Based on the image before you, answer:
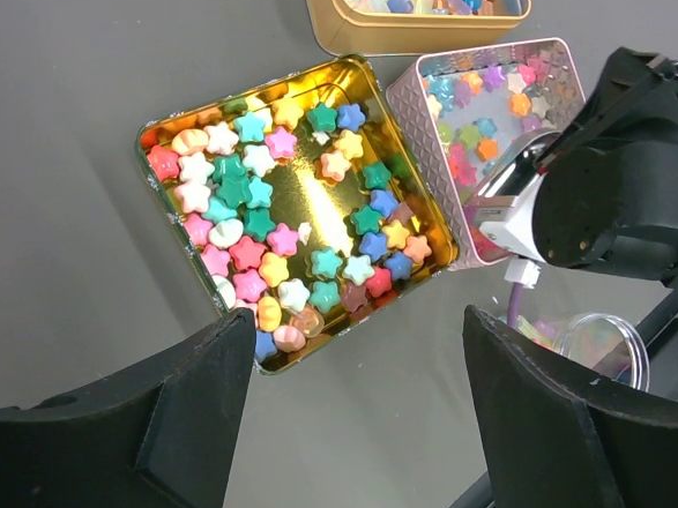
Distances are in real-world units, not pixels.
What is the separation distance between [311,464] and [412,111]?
283 millimetres

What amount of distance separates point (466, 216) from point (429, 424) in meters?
0.17

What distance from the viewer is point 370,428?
34.7 centimetres

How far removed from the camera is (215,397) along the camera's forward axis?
0.11 m

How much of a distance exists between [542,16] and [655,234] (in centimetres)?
38.4

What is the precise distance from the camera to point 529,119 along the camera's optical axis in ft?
1.40

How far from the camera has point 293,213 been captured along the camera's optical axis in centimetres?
34.0

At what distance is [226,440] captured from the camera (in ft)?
0.40

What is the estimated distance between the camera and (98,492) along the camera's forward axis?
0.06 meters

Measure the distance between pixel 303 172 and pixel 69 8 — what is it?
18.9 centimetres

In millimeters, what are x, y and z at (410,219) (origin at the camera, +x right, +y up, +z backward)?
(58, 28, -366)

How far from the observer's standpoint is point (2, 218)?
281 mm

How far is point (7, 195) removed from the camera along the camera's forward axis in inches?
11.14

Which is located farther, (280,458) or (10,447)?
(280,458)

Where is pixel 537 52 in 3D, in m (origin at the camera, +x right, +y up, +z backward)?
(0.189, 0.191, -0.421)

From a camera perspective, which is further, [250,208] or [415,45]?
[415,45]

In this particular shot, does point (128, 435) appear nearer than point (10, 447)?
No

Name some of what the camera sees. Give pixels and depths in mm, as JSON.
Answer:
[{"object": "open gold tin", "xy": [312, 201], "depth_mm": 346}, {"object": "pink patterned tin", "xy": [424, 134], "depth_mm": 355}]
